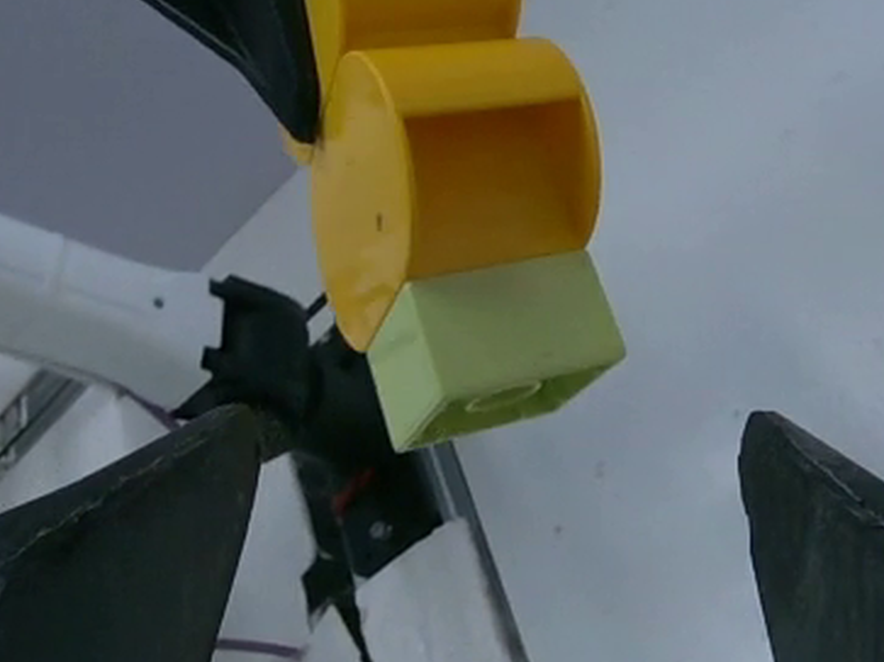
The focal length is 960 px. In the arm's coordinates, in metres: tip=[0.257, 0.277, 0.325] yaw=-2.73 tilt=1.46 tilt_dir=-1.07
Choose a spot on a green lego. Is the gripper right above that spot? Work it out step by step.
Green lego: pixel (493, 351)
Spot straight below the gripper: (496, 425)
Error right in the image ≈ 0.006 m
Error up in the image ≈ 0.007 m
Image right, in the arm's axes = (cos(yaw), sin(yaw)) = (cos(-2.73), sin(-2.73)) = (-0.916, -0.400)
Image up, in the arm's axes = (-sin(yaw), cos(yaw)) = (0.400, -0.916)
Move = error right × image right + error up × image up = 0.006 × (-0.916, -0.400) + 0.007 × (0.400, -0.916) = (-0.003, -0.009) m
New position = tip + move = (0.257, 0.277) + (-0.003, -0.009) = (0.254, 0.268) m
Length of the move = √((-0.003)² + (-0.009)²) = 0.009 m
Lined up (within 0.02 m)? 0.009 < 0.02, so yes
